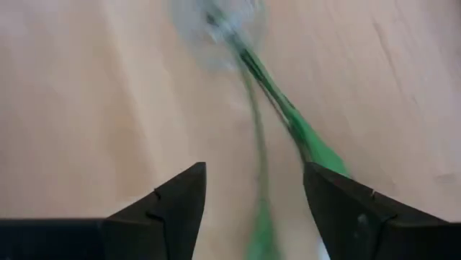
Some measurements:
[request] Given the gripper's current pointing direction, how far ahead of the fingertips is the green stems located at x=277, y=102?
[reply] Around 0.110 meters
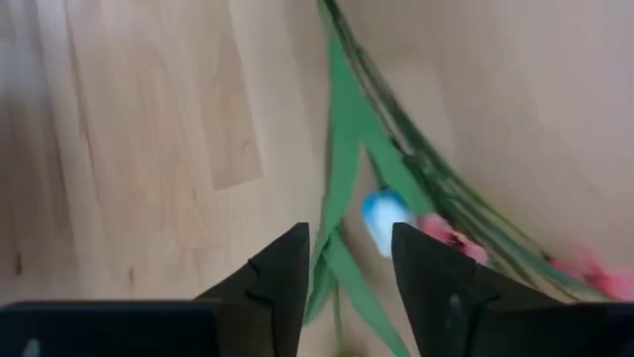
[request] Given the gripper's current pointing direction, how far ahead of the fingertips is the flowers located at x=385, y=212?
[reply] Around 0.099 meters
